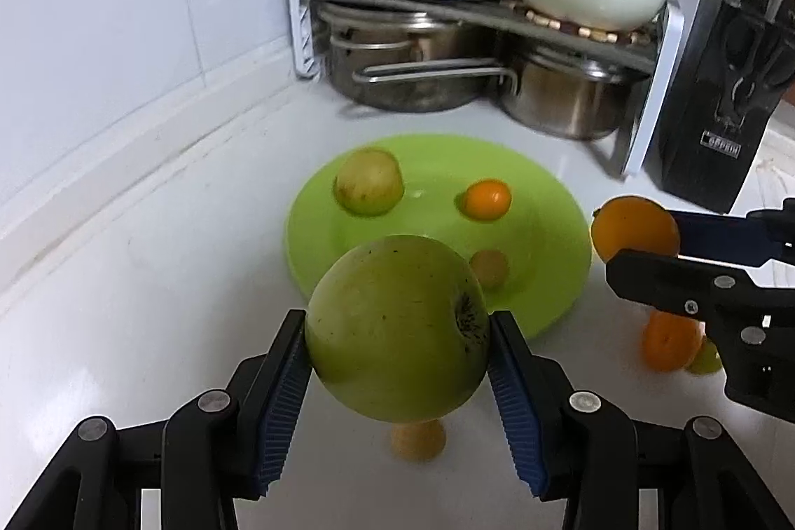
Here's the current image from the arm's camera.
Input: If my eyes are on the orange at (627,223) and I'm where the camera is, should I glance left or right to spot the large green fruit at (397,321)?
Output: left
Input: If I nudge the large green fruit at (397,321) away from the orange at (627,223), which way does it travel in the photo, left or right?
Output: left
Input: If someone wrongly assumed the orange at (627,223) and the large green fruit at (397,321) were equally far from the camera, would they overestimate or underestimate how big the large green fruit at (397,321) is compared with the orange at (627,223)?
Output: overestimate
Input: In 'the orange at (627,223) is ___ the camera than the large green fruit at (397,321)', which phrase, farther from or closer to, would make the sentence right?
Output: farther from
